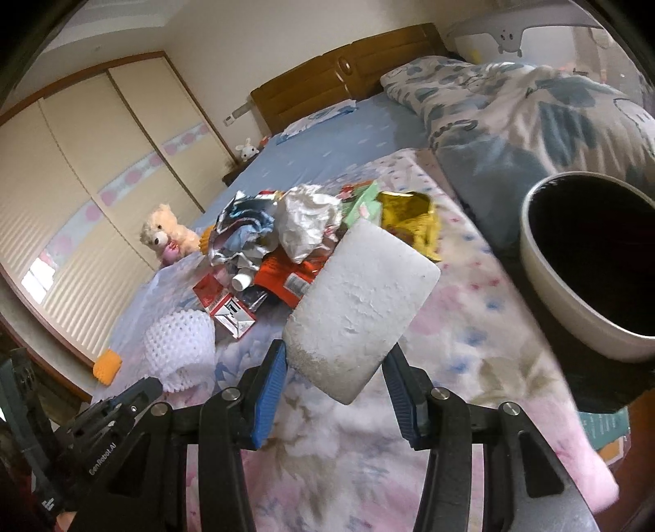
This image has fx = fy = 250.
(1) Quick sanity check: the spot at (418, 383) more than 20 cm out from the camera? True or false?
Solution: false
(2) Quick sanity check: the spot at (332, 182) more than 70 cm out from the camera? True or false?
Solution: false
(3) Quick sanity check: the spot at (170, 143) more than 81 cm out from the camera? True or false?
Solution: true
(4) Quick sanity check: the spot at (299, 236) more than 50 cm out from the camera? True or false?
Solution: false
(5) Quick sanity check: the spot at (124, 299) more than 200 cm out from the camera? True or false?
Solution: false
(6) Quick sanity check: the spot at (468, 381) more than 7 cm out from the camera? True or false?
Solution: true
